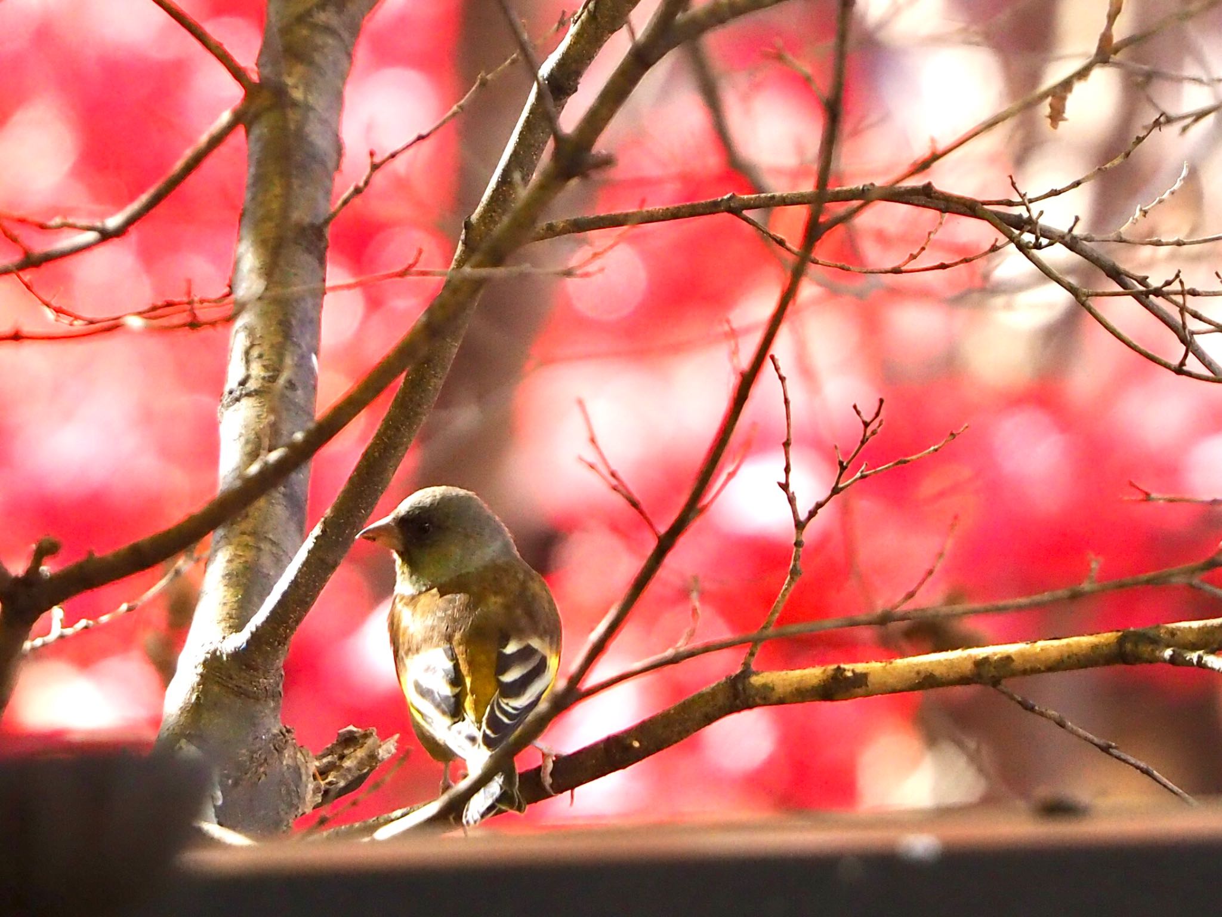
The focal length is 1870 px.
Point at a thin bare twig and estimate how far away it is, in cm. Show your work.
Pixel: (428, 131)
Edge pixels: (327, 214), (565, 16)
Apparent size = sqrt((565 - 327)^2 + (214 - 16)^2) = 310 px
Real size ≈ 10.5 cm
Distance from the camera = focal length * real size / apparent size = 1870 * 10.5 / 310 = 63.3 cm
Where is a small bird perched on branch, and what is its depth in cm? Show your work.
Pixel: (466, 631)
Edge pixels: (441, 487), (497, 807)
Apparent size = sqrt((497 - 441)^2 + (807 - 487)^2) = 325 px
Real size ≈ 13.7 cm
Distance from the camera = focal length * real size / apparent size = 1870 * 13.7 / 325 = 78.8 cm
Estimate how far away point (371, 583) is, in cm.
97.6
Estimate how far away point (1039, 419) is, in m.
0.91
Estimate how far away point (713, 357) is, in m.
0.98
